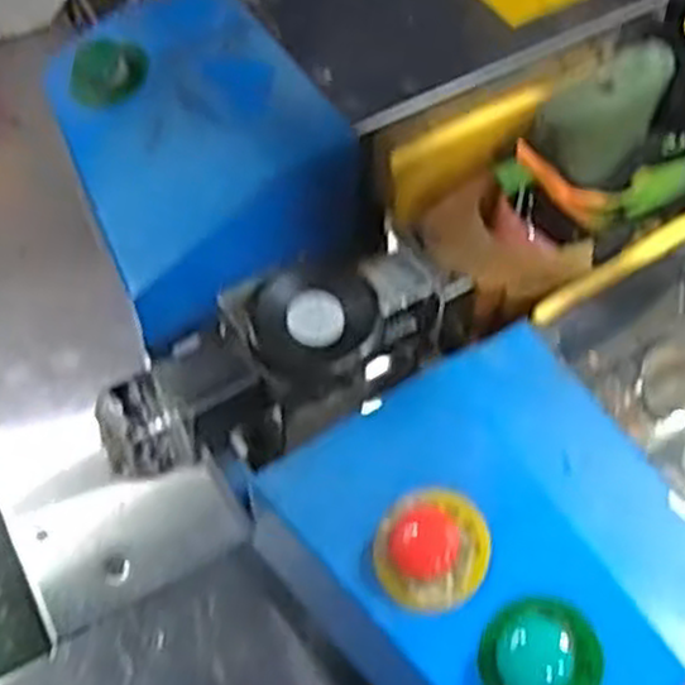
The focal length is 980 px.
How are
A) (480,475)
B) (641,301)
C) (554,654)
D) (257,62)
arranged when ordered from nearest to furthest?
(554,654) < (480,475) < (641,301) < (257,62)

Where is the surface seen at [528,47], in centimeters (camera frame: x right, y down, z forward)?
(13.0, -20.5, 66.9)

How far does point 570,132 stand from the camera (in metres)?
0.575

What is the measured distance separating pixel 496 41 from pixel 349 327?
0.275 metres

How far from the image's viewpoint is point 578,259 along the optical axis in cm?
62.1

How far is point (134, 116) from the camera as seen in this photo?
2.145 ft

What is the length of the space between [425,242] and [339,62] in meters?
0.141

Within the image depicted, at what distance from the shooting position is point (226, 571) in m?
0.722

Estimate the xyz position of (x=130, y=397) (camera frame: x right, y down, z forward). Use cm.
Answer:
(-11.6, 3.0, 54.9)

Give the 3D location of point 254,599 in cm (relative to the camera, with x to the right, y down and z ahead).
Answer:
(-6.2, 18.3, 70.5)

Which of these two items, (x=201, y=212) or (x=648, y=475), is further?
(x=201, y=212)

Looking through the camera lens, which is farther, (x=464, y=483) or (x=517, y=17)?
(x=517, y=17)

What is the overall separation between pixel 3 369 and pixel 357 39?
1.277 feet

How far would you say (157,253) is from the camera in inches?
24.05

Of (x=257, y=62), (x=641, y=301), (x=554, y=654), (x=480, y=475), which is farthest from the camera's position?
(x=257, y=62)

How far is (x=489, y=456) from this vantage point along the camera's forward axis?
0.502 meters

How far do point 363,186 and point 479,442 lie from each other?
0.235m

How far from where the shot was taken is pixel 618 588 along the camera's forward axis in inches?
18.39

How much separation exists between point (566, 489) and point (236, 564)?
0.313 meters

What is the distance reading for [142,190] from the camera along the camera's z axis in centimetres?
63.1

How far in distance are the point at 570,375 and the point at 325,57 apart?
288 millimetres

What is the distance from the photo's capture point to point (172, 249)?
61.0cm

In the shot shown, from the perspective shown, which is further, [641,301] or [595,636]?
[641,301]
